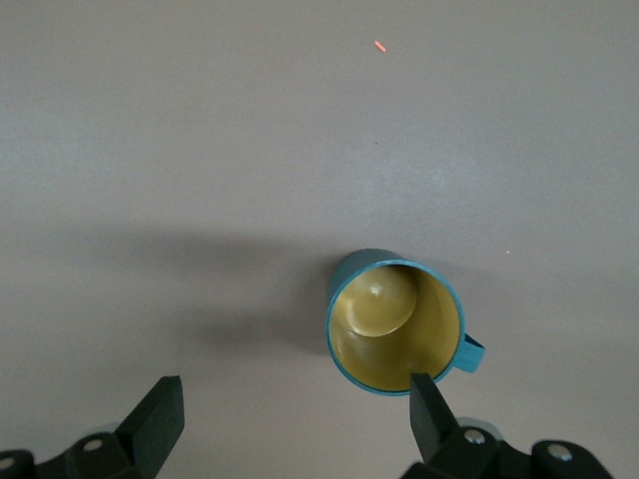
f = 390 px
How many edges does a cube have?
A cube has twelve edges.
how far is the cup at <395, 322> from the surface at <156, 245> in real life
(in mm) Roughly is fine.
201
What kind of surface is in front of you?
A plain, smooth grey surface
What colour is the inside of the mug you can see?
Yellow
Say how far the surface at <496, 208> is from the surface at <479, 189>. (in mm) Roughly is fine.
20
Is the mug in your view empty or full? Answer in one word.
Empty
